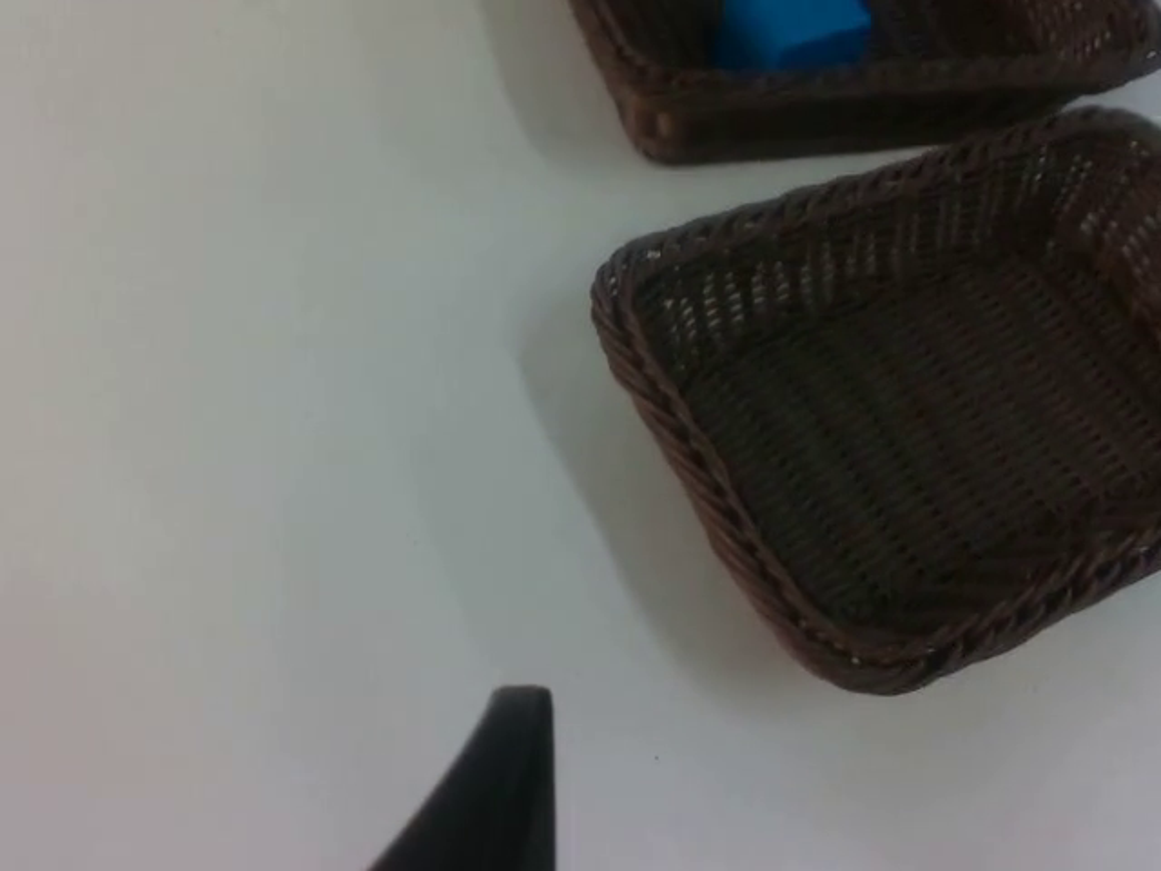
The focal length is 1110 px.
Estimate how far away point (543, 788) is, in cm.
9.4
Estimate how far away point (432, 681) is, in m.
0.393
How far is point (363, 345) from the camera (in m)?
0.460
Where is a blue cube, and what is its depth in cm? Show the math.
Pixel: (764, 35)
Endpoints: (717, 35), (869, 35)
Apparent size = 869 - 717 = 152 px
Real size ≈ 7.1 cm
Depth = focal length · real size / apparent size = 1110 · 7.1 / 152 = 51.8 cm
